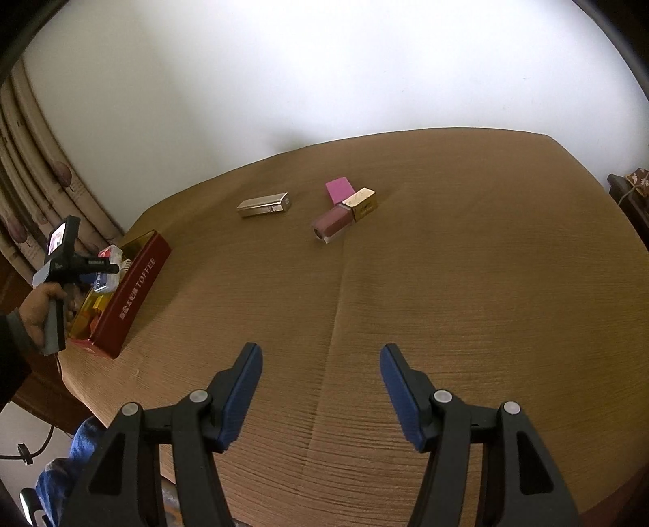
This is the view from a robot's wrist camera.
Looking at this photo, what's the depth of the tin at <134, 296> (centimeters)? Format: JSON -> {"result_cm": 31.7}
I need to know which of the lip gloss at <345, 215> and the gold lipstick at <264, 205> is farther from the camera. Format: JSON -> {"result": "gold lipstick"}
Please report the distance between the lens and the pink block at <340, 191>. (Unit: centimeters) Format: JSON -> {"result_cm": 31.0}
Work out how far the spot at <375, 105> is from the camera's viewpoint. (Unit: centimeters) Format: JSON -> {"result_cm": 40.4}
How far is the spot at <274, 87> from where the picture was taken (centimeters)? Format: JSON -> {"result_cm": 40.0}
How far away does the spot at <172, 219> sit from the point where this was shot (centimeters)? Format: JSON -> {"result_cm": 51.6}
